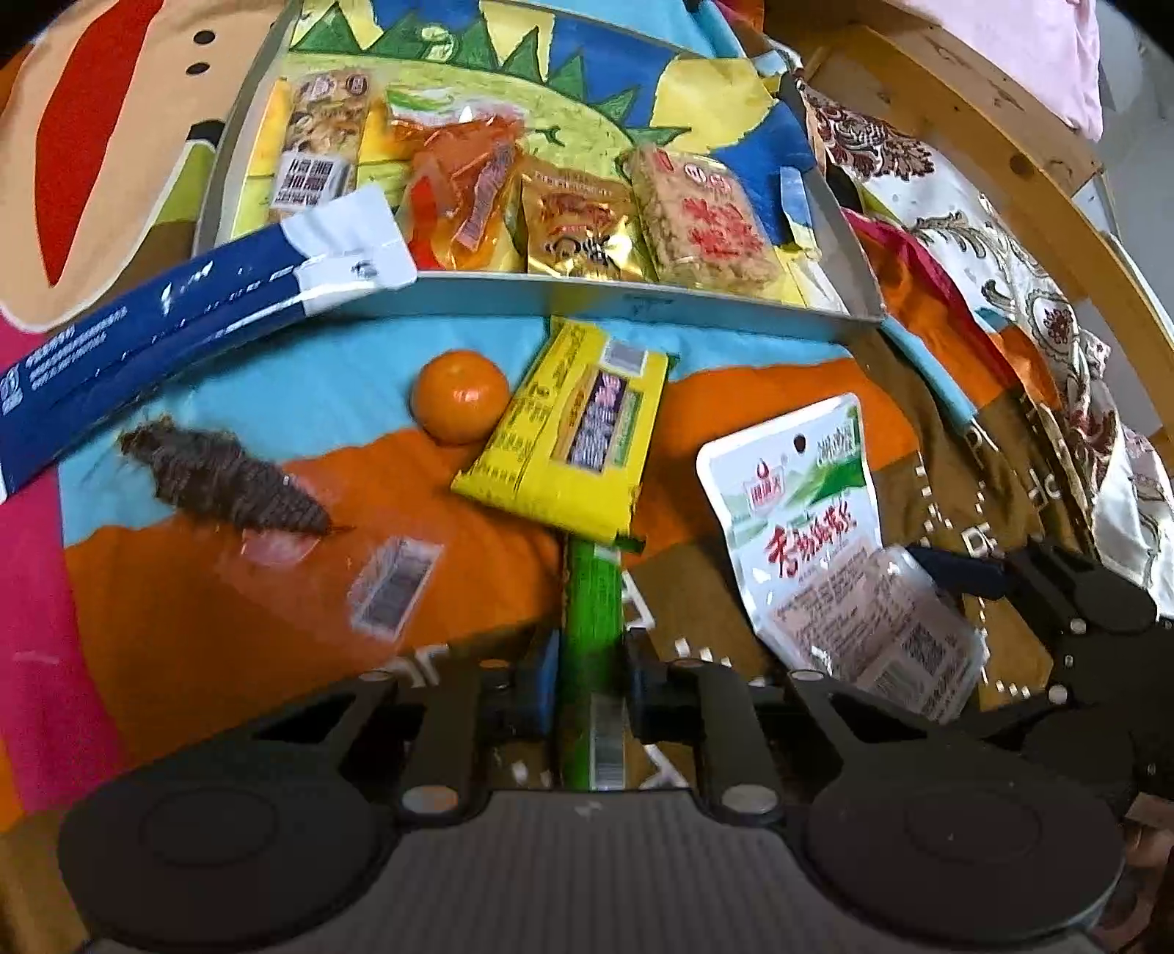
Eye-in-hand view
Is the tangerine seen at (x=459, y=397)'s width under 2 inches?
yes

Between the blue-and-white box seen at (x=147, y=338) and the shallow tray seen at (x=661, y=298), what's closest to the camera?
blue-and-white box

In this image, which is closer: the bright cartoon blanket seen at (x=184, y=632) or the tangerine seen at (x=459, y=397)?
bright cartoon blanket

